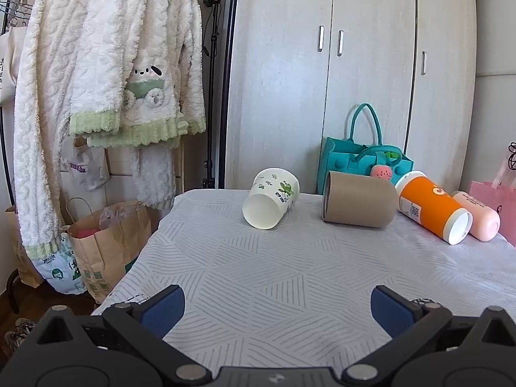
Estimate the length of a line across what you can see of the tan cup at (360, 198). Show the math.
Actual size: about 7.2 cm
Edge pixels: (357, 225), (363, 175)
Size in pixels = sqrt((363 - 357)^2 + (225 - 175)^2) = 50 px
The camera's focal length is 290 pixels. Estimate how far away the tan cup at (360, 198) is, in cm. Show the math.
Depth = focal length * actual size / size in pixels = 290 * 7.2 / 50 = 41.8 cm
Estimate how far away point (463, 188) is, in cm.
112.0
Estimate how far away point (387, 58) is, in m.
0.896
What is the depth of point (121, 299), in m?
0.218
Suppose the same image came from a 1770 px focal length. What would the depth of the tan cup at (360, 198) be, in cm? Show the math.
Depth = focal length * actual size / size in pixels = 1770 * 7.2 / 50 = 254.9 cm
